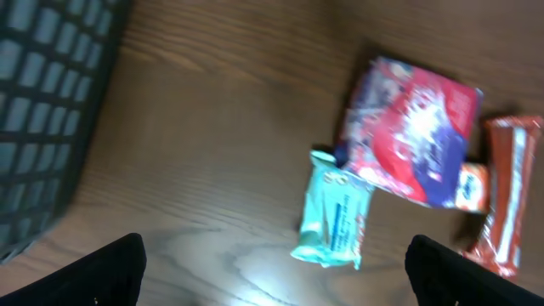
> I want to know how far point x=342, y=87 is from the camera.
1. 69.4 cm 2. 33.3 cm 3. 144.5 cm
2. 33.3 cm
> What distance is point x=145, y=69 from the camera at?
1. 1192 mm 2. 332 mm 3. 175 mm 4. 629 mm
2. 332 mm
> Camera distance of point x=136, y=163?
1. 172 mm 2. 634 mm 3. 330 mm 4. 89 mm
3. 330 mm
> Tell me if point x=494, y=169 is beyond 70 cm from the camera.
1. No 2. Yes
1. No
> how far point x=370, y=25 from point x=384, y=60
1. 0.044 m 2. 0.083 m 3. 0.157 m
2. 0.083 m
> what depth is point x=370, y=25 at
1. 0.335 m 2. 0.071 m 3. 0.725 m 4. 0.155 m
1. 0.335 m
